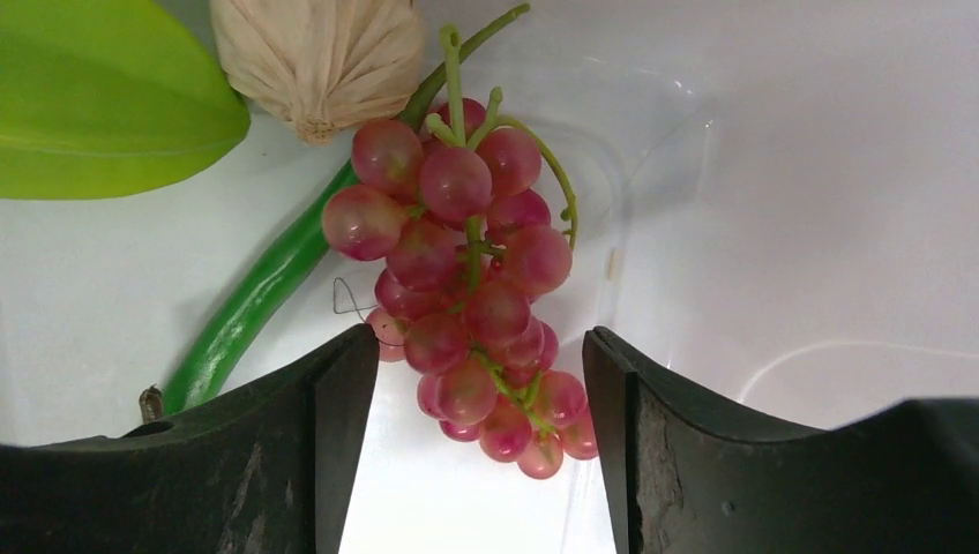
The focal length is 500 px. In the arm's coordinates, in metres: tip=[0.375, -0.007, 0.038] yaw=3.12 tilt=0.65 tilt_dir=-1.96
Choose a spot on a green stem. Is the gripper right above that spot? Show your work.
Green stem: pixel (569, 214)
Spot straight below the gripper: (479, 337)
Gap right in the picture ≈ 0.037 m
Gap up in the picture ≈ 0.032 m
Picture right, in the arm's axes = (cos(yaw), sin(yaw)) = (cos(3.12), sin(3.12)) = (-1.000, 0.022)
Picture up, in the arm's axes = (-sin(yaw), cos(yaw)) = (-0.022, -1.000)
Move = gap right × picture right + gap up × picture up = 0.037 × (-1.000, 0.022) + 0.032 × (-0.022, -1.000) = (-0.038, -0.031) m
Target = tip + move = (0.375, -0.007) + (-0.038, -0.031) = (0.337, -0.038) m
Distance to move = √((-0.038)² + (-0.031)²) = 0.049 m
Lined up (within 0.02 m)? 0.049 ≥ 0.02, so no
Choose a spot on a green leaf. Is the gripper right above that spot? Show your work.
Green leaf: pixel (124, 112)
Spot straight below the gripper: (479, 337)
Gap right in the picture ≈ -0.075 m
Gap up in the picture ≈ 0.062 m
Picture right, in the arm's axes = (cos(yaw), sin(yaw)) = (cos(3.12), sin(3.12)) = (-1.000, 0.022)
Picture up, in the arm's axes = (-sin(yaw), cos(yaw)) = (-0.022, -1.000)
Move = gap right × picture right + gap up × picture up = -0.075 × (-1.000, 0.022) + 0.062 × (-0.022, -1.000) = (0.074, -0.064) m
Target = tip + move = (0.375, -0.007) + (0.074, -0.064) = (0.449, -0.071) m
Distance to move = √(0.074² + (-0.064)²) = 0.098 m
Lined up (within 0.02 m)? 0.098 ≥ 0.02, so no
